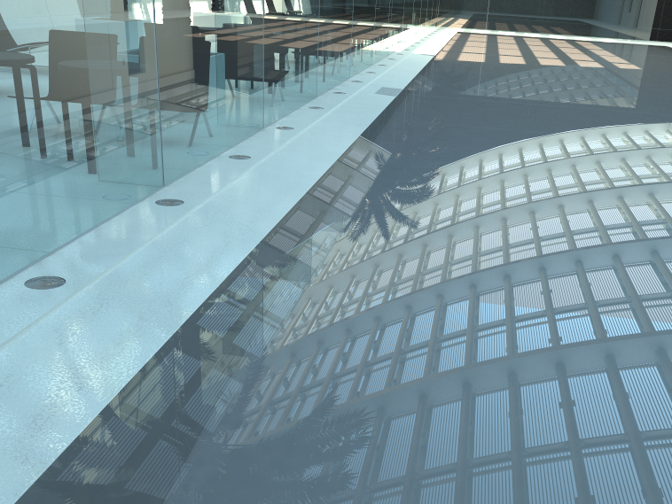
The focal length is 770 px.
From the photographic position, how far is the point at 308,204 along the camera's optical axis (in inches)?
232

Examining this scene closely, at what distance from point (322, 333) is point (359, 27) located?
461 inches

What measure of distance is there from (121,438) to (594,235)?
389 centimetres

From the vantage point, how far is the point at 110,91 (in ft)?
16.4

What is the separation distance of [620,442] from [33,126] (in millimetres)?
3242

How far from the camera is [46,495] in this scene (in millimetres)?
2339

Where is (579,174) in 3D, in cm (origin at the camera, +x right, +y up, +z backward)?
(230, 72, -744)

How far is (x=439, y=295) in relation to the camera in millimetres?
4190

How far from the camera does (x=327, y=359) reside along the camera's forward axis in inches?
132

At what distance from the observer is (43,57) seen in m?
4.24

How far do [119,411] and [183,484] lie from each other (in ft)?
1.83

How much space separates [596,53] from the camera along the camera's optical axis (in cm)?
2566

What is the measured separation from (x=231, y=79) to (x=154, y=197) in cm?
211

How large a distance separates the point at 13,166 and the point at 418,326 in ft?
7.08

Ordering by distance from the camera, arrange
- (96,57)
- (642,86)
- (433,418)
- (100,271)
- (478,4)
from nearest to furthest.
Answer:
(433,418), (100,271), (96,57), (642,86), (478,4)

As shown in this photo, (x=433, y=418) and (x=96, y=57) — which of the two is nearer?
(x=433, y=418)

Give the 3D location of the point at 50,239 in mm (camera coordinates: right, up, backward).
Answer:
(-1575, 60, -4381)

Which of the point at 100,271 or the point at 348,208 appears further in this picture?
the point at 348,208

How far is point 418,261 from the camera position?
4723 millimetres

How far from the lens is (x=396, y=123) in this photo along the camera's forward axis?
9804 mm

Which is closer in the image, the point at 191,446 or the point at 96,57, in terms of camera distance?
the point at 191,446

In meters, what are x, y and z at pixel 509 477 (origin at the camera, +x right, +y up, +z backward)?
(0.59, -0.76, -2.54)

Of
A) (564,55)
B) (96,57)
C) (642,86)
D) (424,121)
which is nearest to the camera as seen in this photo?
(96,57)
